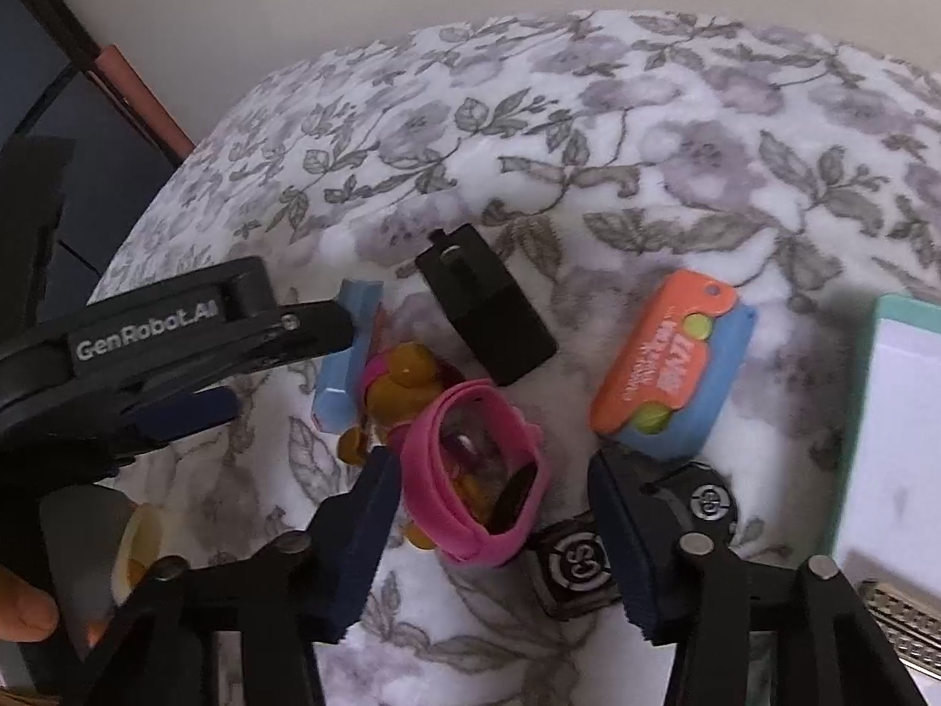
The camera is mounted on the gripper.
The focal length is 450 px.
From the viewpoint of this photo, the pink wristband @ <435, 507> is 0.12 m away.
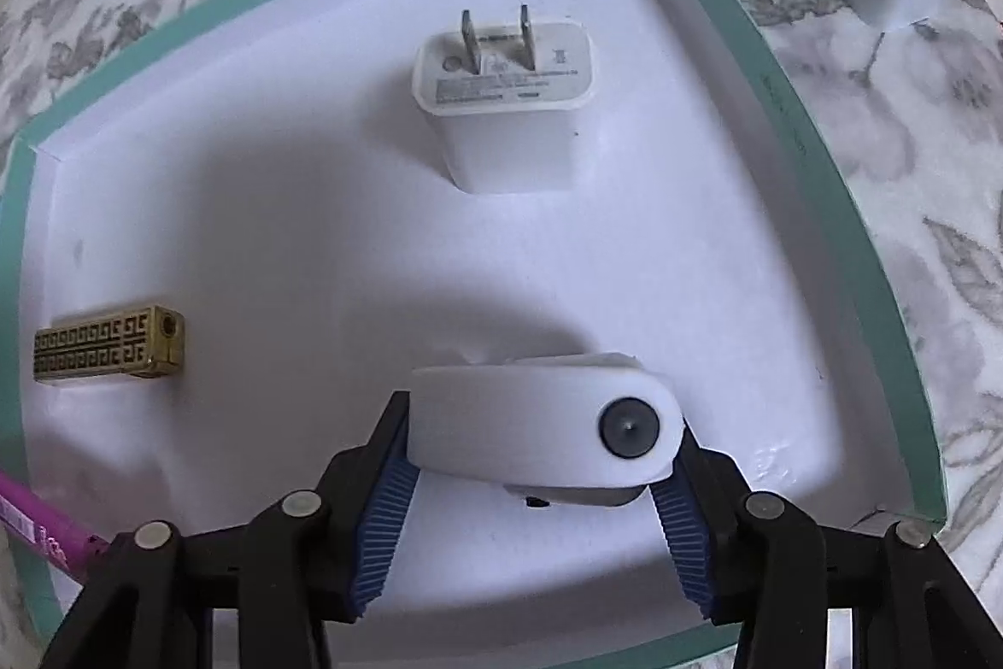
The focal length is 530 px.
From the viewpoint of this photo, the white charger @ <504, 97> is 0.11 m away.
